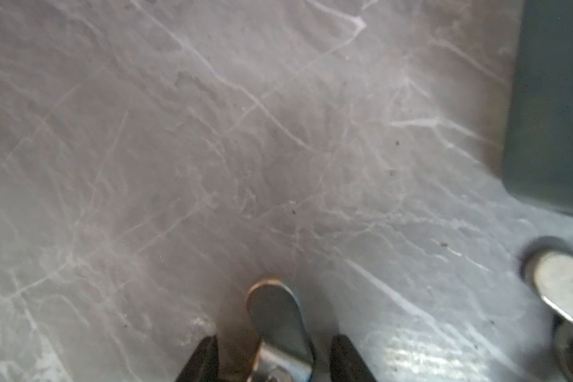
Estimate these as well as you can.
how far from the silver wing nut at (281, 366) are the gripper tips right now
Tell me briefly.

Roughly 0.6 cm.

